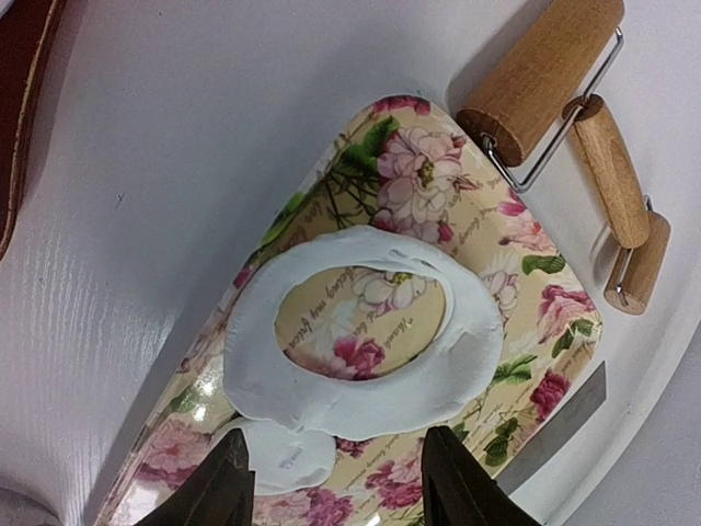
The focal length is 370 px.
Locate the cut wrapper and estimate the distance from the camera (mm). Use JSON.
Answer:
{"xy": [283, 460], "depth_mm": 143}

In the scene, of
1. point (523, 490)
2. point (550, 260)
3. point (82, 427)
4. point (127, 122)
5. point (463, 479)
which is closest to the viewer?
point (463, 479)

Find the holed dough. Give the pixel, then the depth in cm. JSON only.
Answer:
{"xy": [362, 385], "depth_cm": 14.5}

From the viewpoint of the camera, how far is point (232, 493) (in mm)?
73

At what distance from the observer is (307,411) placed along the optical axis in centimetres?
13.2

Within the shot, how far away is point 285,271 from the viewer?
0.373ft

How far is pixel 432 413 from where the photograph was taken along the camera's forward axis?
0.147m

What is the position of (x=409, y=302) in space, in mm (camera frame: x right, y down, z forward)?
(27, 18, 144)

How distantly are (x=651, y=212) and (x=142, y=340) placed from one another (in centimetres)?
27.3

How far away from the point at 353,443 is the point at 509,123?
5.83 inches

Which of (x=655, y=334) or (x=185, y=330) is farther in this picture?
(x=655, y=334)

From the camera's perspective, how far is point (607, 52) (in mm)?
147

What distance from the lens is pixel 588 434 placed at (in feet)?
0.956

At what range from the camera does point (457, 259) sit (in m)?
0.147

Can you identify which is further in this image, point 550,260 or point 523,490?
point 523,490

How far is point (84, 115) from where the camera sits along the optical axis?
0.288 feet

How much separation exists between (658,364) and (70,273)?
53.7cm

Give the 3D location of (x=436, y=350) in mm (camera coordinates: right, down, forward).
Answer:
(41, 39, 152)

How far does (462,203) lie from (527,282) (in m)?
0.063
